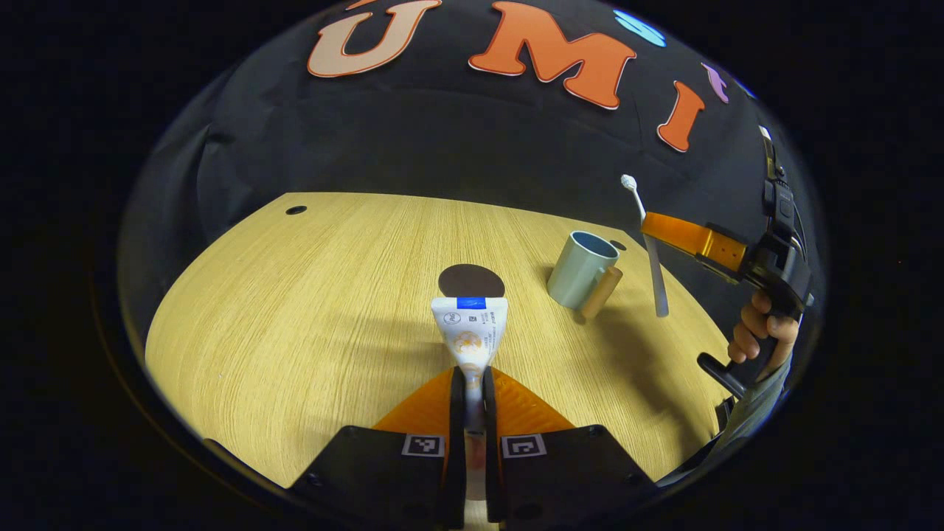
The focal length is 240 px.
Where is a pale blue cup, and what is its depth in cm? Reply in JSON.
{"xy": [582, 268], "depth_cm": 29.7}
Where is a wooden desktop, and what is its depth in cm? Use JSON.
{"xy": [310, 310], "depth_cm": 24.9}
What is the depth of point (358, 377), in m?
0.20
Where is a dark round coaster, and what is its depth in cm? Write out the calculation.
Pixel: (471, 281)
Edge pixels: (438, 280), (501, 280)
Size in pixels = 501 − 438 = 63 px
True size ≈ 9.9 cm
Depth = focal length × true size ÷ size in pixels = 240 × 9.9 ÷ 63 = 37.7 cm
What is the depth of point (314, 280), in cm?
29.4
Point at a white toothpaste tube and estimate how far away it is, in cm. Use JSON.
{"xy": [469, 332], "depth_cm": 13.3}
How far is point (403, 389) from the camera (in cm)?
19.5
